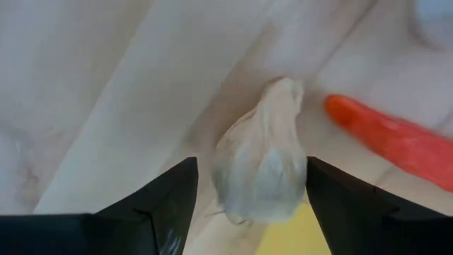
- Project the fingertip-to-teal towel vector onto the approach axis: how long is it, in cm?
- No teal towel in view, so I can't say.
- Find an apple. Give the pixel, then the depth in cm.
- I can't see the apple here.
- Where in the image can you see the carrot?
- (396, 142)
